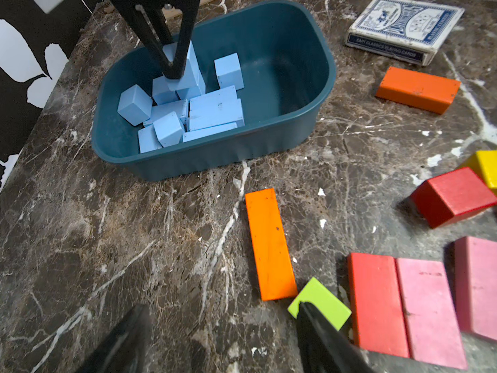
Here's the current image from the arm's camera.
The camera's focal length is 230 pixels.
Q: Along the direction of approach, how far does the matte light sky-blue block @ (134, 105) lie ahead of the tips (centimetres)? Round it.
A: 23 cm
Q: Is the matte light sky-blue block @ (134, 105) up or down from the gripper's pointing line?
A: up
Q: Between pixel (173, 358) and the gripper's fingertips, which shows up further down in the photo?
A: pixel (173, 358)
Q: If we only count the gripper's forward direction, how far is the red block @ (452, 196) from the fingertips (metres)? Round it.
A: 0.08 m
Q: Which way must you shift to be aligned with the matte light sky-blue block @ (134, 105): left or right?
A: left
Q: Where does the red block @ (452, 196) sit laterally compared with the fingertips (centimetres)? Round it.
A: 17 cm to the right
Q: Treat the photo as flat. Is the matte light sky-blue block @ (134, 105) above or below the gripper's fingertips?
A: above
